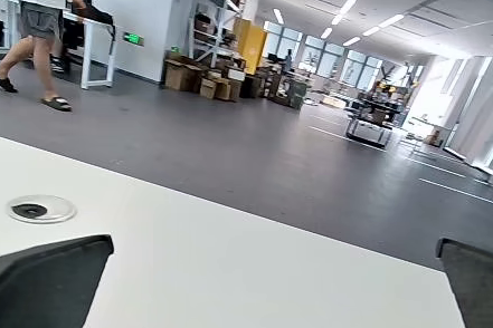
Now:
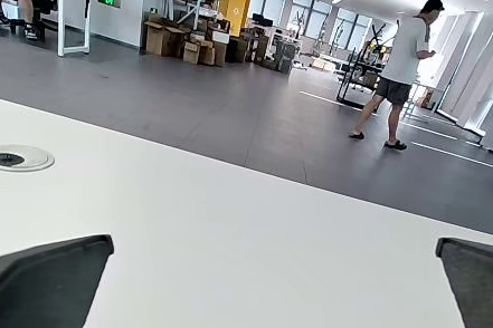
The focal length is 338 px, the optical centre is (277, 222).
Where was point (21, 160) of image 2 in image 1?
[45, 211]
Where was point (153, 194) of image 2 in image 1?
[166, 247]
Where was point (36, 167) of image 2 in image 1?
[58, 219]
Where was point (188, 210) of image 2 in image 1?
[198, 263]
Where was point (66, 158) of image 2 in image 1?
[86, 207]
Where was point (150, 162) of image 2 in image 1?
[164, 212]
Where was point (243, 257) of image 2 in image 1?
[250, 315]
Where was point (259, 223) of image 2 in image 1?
[267, 278]
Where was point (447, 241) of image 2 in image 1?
on the gripper
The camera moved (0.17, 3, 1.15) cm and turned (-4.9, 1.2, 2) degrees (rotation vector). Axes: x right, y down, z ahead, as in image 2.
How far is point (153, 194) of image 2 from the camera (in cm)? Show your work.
Match in image 1: (166, 247)
Lens distortion: small
Corrected for the turn = (166, 247) rotated by (4.9, -1.2, -2) degrees = (159, 222)
Shift in y = 222 - 194 = 28 px
Pixels from centre = 222 - 222 = 0 px
Depth = (focal length * move down - pixels from centre * move ahead) / shift = (338 * 3 - 0 * 1.15) / 28 = (1014 - 0) / 28 = 1014 / 28 = 36.2 cm
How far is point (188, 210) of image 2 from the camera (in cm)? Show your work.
Match in image 1: (198, 263)
Lens distortion: small
Corrected for the turn = (198, 263) rotated by (4.9, -1.2, -2) degrees = (192, 237)
Shift in y = 237 - 210 = 27 px
Pixels from centre = 237 - 222 = 15 px
Depth = (focal length * move down - pixels from centre * move ahead) / shift = (338 * 3 - 15 * 1.15) / 27 = (1014 - 17.25) / 27 = 996.75 / 27 = 36.9 cm
